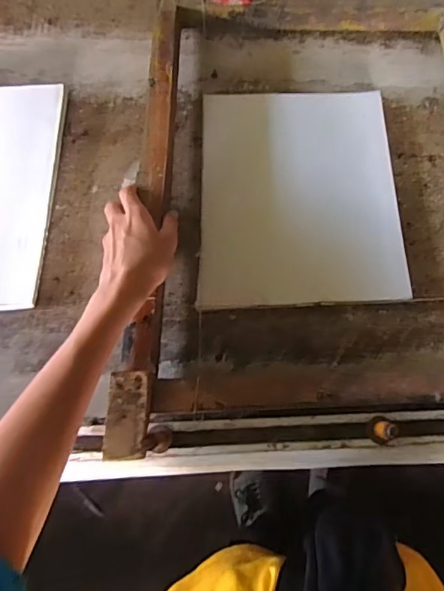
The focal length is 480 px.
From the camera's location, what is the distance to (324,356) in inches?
19.15

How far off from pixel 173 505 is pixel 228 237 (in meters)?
0.962

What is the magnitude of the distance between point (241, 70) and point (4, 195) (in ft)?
1.043

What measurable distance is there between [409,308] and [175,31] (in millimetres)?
442

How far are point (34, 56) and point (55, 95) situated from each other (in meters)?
0.093

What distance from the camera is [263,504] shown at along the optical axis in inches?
47.04

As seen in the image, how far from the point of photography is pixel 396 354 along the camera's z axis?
480 mm

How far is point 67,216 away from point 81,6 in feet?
1.047

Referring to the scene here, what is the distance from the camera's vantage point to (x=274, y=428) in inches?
17.49

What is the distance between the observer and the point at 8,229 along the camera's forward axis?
0.535 m

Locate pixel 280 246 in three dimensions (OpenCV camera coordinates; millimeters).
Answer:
(67, -59, 515)

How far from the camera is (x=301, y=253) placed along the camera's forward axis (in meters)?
0.510

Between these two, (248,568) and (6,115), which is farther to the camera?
(6,115)

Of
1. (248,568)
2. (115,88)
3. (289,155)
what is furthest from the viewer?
(115,88)

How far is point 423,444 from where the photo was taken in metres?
0.440

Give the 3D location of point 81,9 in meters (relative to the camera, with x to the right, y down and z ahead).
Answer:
(-0.188, -0.397, 0.631)

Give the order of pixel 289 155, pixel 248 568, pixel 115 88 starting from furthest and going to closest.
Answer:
pixel 115 88, pixel 289 155, pixel 248 568

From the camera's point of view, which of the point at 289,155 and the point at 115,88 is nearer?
the point at 289,155

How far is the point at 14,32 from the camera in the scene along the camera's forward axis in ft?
2.060

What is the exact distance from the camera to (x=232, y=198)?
1.738ft

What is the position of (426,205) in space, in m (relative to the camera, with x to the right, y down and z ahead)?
(0.240, -0.108, 0.518)

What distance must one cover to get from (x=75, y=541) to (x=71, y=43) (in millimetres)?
1109
